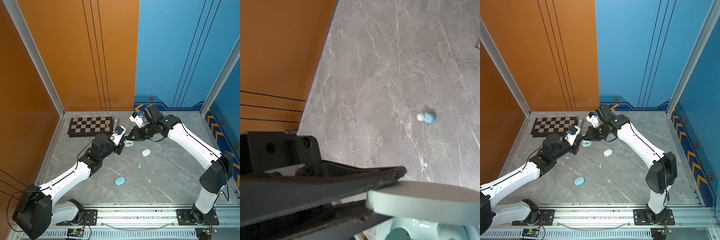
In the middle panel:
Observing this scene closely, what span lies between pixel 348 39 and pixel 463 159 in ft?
1.179

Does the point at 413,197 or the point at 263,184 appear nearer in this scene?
the point at 413,197

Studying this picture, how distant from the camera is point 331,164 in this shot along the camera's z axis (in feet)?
0.474

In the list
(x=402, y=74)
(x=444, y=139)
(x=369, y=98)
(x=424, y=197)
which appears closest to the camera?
(x=424, y=197)

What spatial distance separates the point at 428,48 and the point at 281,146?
293 millimetres

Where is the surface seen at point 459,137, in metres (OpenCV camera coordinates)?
(0.149, 0.024, 0.300)

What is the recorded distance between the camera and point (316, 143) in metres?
0.165

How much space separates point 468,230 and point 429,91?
0.891 ft

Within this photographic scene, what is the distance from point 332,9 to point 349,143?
14.36 inches

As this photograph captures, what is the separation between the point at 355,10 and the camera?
19.72 inches

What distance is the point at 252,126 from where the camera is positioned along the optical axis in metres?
0.657

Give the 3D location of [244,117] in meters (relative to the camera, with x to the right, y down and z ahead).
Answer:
(-0.302, -0.004, 0.633)

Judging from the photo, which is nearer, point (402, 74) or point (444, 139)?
point (444, 139)

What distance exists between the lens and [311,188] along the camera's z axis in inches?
3.92

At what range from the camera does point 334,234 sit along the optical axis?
0.312ft

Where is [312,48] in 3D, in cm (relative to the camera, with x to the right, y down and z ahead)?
(-12.8, -18.8, 64.9)

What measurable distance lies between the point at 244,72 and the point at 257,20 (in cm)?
12.1

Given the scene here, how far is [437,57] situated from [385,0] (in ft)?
0.574

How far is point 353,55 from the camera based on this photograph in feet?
1.633

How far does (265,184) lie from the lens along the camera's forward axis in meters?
0.104

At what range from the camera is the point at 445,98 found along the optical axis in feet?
1.058

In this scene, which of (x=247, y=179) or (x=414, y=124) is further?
(x=414, y=124)

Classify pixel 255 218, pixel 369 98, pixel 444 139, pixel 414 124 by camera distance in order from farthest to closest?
1. pixel 369 98
2. pixel 414 124
3. pixel 444 139
4. pixel 255 218
